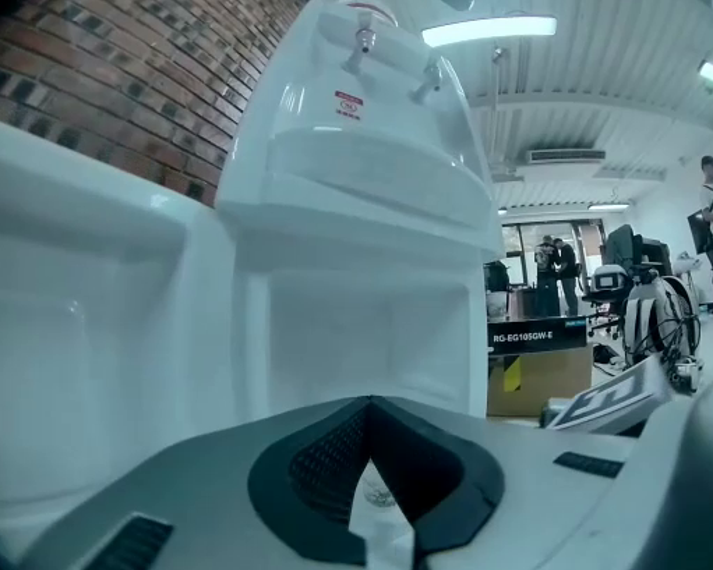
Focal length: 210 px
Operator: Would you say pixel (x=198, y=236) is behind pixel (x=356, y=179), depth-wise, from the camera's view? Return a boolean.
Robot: False
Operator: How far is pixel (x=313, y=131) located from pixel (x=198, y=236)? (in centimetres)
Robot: 9.4
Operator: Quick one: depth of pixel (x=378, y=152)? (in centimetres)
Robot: 12.4
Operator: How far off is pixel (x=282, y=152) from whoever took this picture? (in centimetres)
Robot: 12.0
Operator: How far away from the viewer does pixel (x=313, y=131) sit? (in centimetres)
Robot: 11.6
